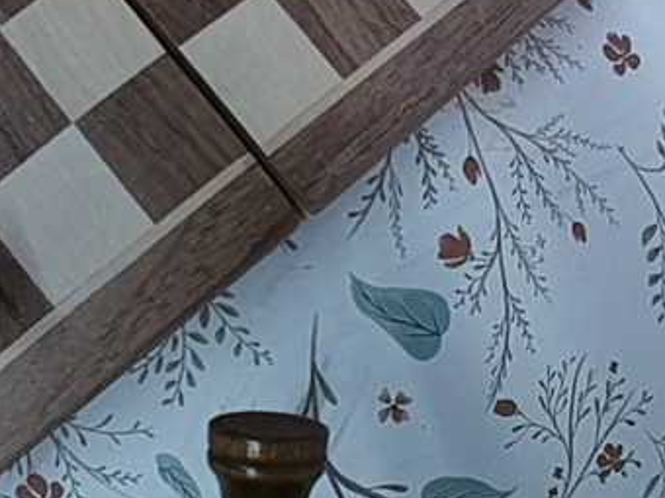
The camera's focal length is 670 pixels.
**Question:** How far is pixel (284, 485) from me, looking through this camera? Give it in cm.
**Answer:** 8.5 centimeters

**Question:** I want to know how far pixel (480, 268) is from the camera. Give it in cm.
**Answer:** 19.9 centimeters

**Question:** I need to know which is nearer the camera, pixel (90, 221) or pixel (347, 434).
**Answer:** pixel (90, 221)

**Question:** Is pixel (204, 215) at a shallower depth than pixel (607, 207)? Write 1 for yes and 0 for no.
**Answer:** 1

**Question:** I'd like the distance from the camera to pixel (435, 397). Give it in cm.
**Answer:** 19.3 centimeters

